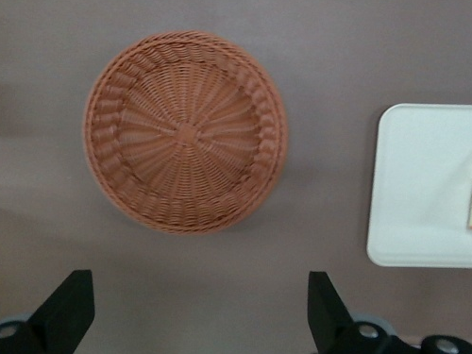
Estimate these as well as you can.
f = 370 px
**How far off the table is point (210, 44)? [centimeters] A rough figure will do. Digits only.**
6

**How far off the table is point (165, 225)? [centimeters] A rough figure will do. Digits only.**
5

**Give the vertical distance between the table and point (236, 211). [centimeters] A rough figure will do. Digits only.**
5

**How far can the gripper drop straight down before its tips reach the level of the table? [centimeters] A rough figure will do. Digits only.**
42

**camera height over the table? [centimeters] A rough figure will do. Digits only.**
57

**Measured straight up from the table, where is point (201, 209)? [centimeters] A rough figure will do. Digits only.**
3

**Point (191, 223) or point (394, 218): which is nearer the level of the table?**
point (394, 218)

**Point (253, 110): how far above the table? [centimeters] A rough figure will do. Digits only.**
2

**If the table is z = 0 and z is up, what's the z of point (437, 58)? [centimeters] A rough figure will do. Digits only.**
0

